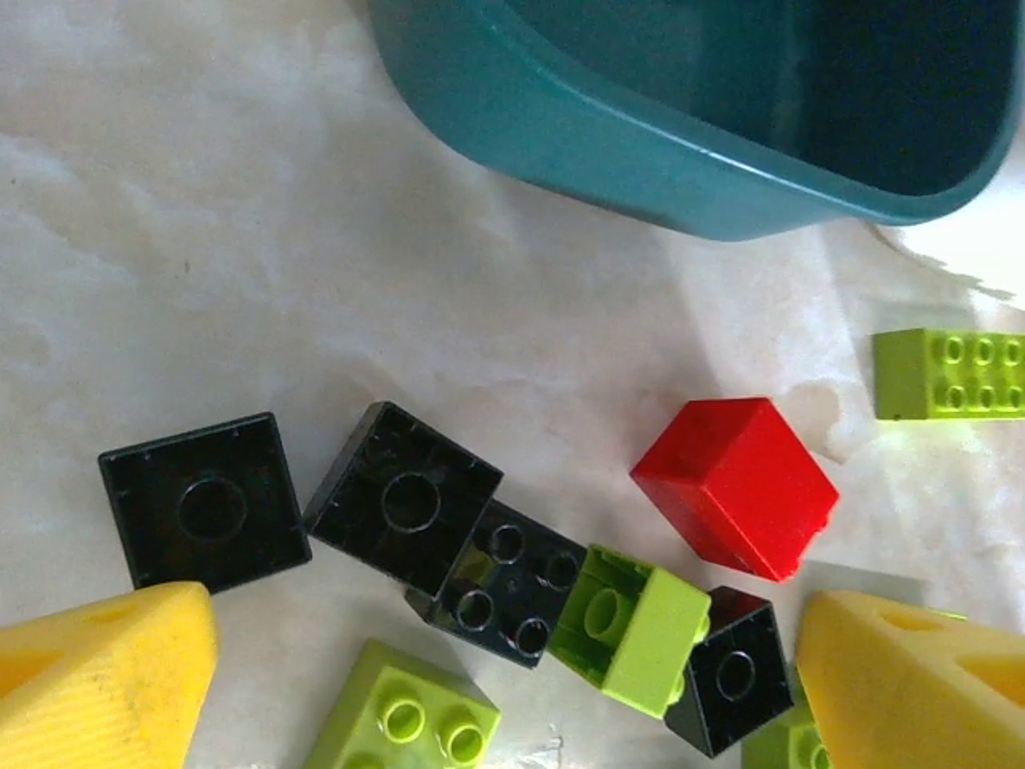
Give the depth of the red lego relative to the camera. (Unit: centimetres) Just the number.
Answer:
16
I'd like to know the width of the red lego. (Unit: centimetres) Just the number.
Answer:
5
